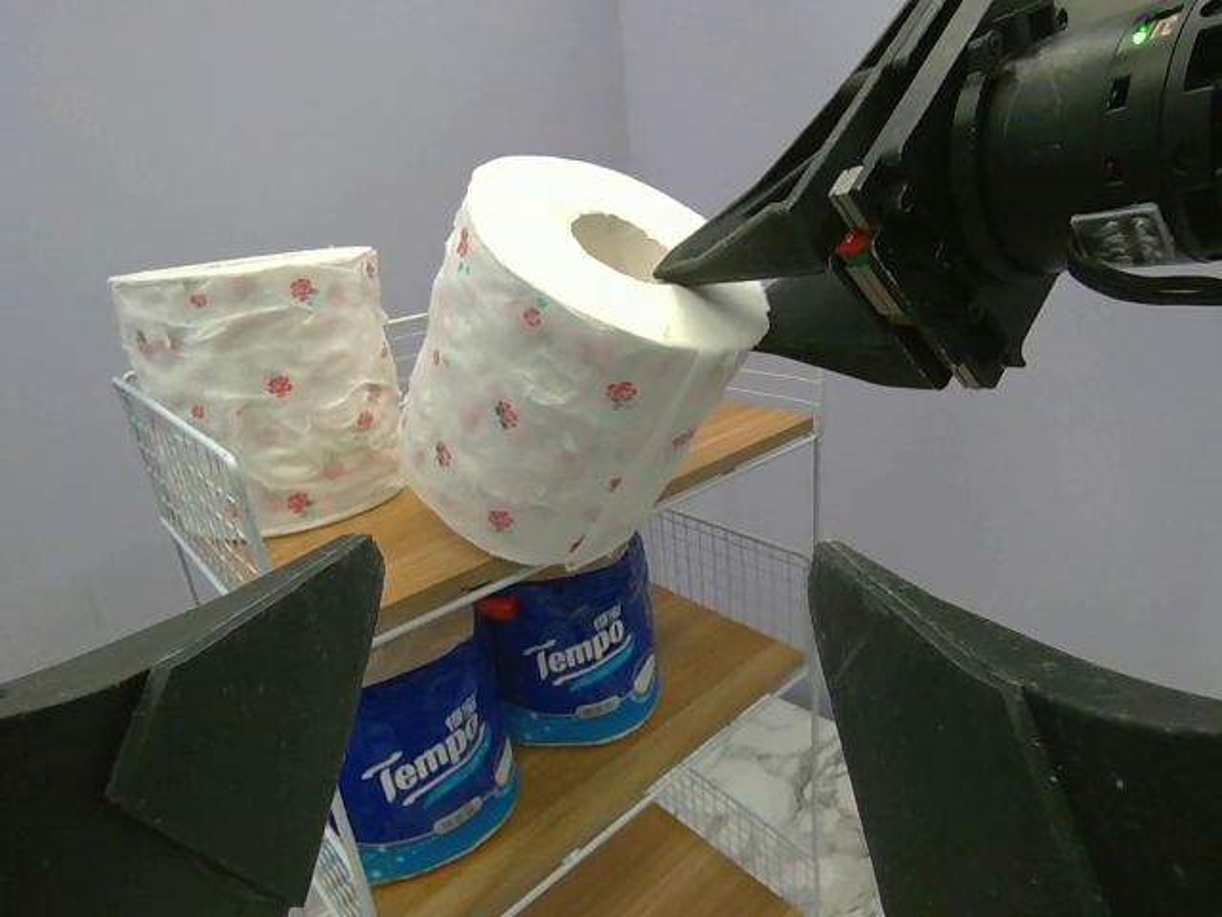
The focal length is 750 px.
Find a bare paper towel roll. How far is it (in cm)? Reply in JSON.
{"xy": [569, 373], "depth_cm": 22.8}
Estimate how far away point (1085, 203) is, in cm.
16.5
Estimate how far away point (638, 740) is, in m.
0.422
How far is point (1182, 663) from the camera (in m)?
0.554
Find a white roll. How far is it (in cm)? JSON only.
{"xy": [264, 352], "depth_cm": 30.5}
